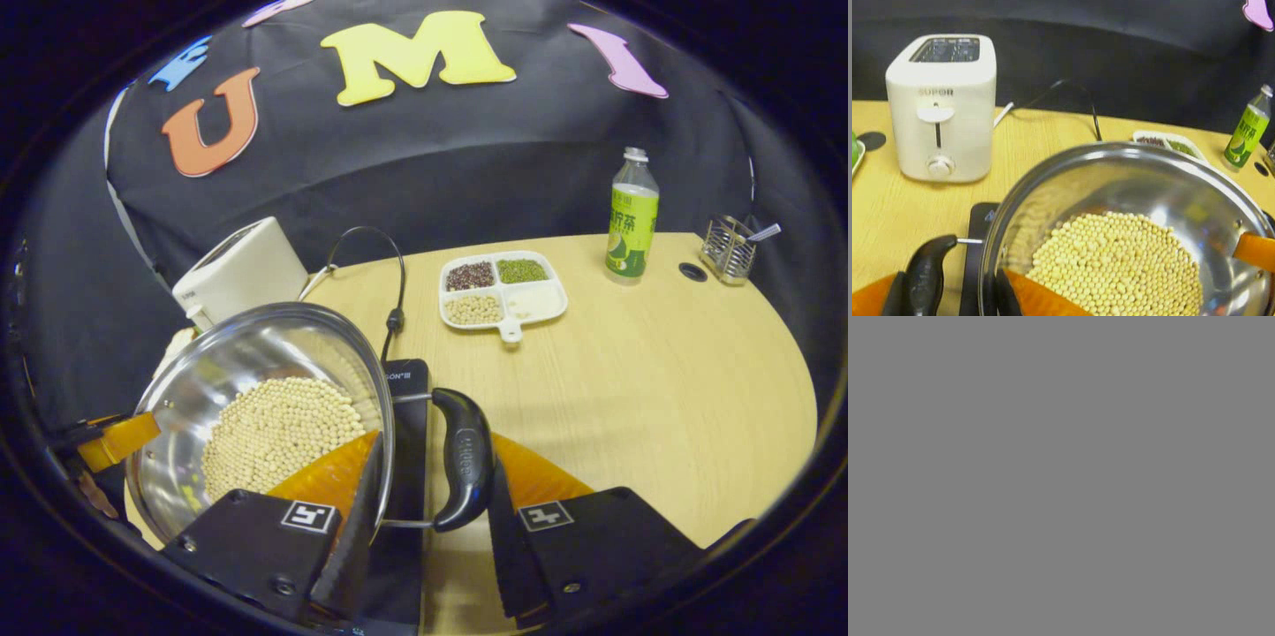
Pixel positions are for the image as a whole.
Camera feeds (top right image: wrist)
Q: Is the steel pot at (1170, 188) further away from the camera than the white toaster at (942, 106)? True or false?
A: True.
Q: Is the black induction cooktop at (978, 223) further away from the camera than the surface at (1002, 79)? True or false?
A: False.
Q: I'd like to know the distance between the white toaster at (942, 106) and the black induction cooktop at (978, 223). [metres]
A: 0.134 m.
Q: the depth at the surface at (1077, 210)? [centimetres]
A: 26.3 cm.
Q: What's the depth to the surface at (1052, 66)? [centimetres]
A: 57.3 cm.
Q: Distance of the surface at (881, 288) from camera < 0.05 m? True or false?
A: False.
